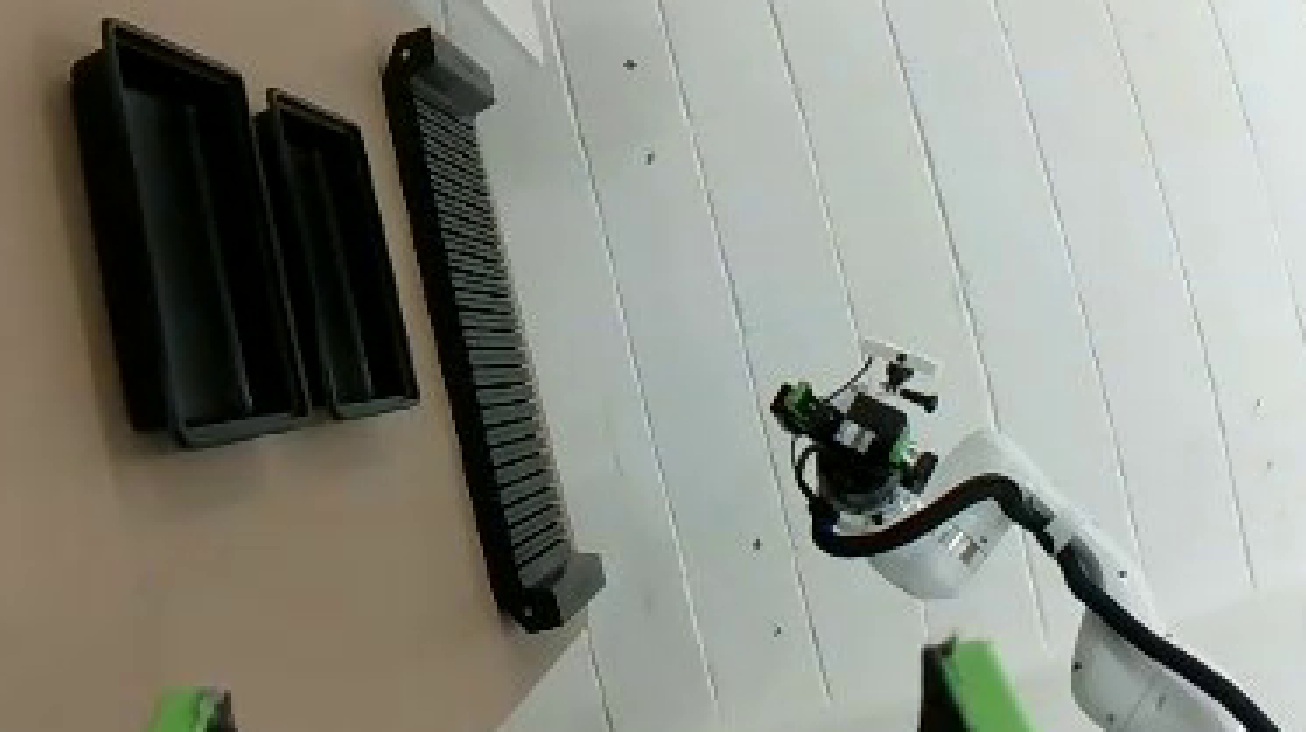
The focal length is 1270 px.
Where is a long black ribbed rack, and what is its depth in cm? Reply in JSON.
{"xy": [432, 85], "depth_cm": 101.1}
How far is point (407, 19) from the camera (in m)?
1.06
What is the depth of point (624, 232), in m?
2.16
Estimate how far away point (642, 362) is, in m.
2.14
